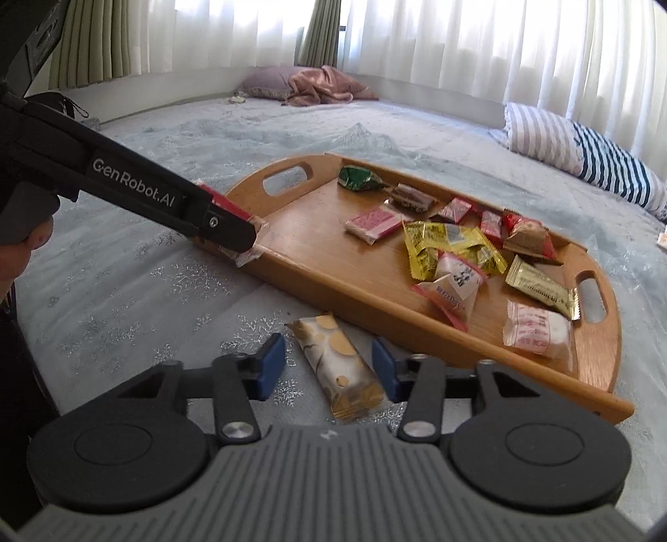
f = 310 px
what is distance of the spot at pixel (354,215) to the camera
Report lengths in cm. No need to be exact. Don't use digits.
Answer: Thirty-one centimetres.
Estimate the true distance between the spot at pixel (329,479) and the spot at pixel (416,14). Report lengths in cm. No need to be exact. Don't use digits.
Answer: One hundred eighty-six centimetres.
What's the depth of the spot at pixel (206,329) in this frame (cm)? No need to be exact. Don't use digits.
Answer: Eighteen centimetres.
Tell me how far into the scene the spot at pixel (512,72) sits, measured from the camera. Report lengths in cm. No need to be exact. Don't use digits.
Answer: One hundred fourteen centimetres.
